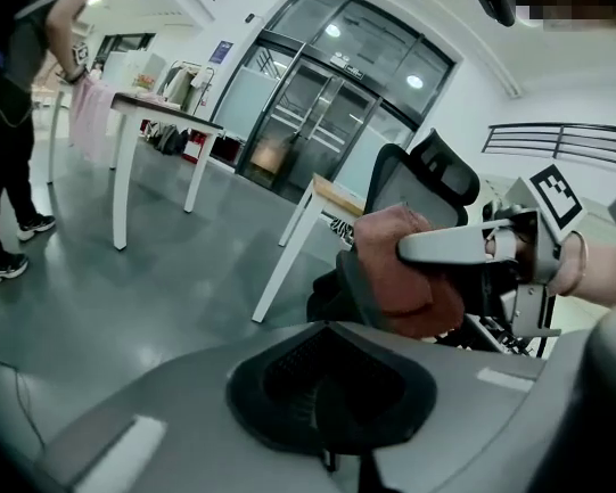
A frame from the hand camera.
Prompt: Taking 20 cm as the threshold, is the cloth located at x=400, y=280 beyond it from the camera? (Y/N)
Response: N

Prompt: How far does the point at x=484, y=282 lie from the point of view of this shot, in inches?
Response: Roughly 4 in.

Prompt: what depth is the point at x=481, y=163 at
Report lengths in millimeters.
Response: About 1967 mm.

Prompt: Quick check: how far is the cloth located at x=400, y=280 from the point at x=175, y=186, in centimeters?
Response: 212 cm or so.

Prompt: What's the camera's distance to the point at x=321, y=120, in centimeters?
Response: The point at x=321, y=120 sits about 248 cm away.

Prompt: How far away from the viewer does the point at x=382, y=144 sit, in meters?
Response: Close to 2.62 m.

